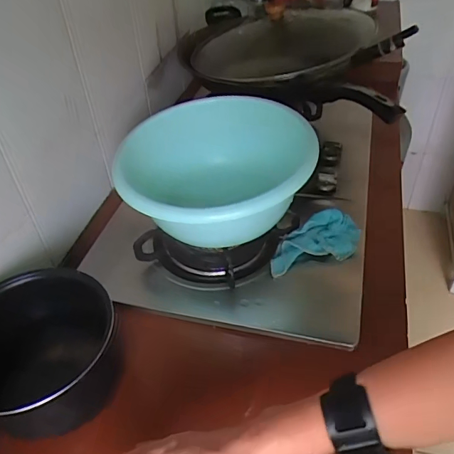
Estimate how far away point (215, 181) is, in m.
0.563
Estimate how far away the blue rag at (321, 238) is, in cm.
63.5
